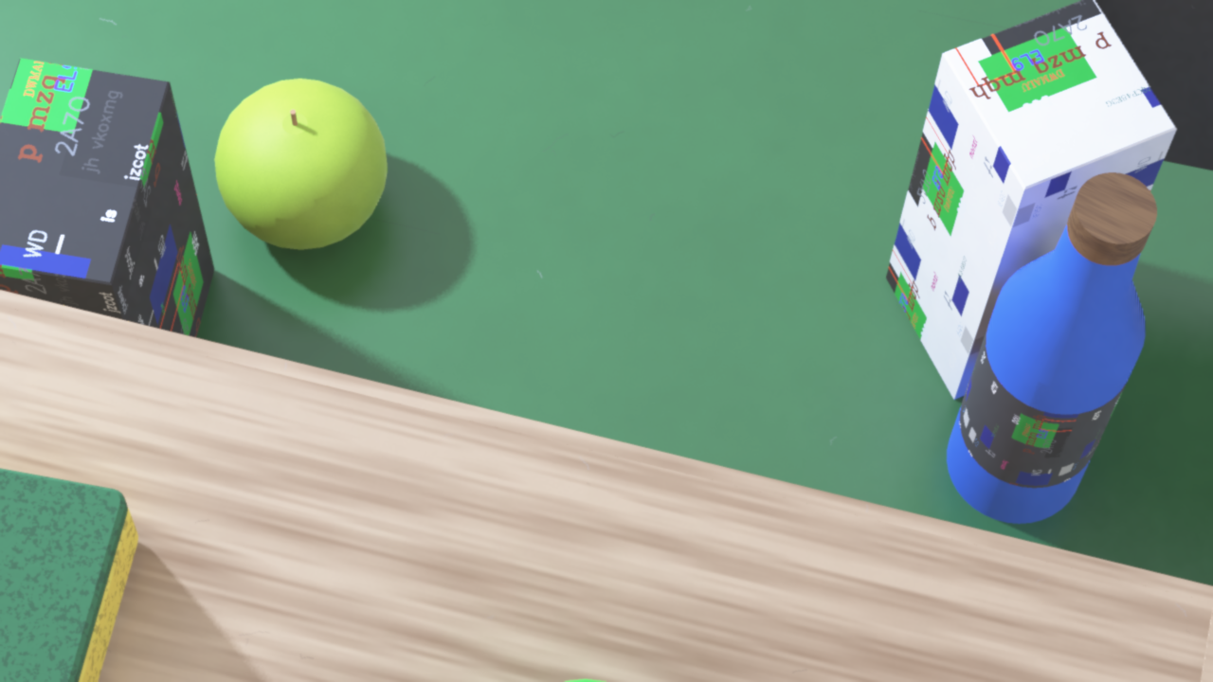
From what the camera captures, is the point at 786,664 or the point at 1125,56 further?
the point at 1125,56

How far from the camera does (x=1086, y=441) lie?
108.4 cm

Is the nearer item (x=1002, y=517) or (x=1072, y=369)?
(x=1072, y=369)

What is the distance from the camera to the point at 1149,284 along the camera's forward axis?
3.962 ft

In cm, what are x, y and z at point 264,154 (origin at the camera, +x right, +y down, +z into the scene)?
(-15.0, -8.2, 115.0)

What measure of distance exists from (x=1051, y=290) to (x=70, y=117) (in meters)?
0.392

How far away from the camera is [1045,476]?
3.633 ft

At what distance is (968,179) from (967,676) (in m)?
0.487

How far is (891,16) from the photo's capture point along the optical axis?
1269 millimetres

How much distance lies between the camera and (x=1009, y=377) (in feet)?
3.430

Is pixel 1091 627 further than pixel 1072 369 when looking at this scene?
No

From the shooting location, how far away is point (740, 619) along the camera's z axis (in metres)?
0.603

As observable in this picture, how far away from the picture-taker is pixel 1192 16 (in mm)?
1049

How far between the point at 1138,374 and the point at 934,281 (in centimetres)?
11.4

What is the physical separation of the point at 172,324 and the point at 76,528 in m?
0.554

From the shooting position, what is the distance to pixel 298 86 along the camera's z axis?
116.8 cm

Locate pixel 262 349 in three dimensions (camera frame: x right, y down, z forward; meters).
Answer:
(-0.155, 0.004, 1.183)
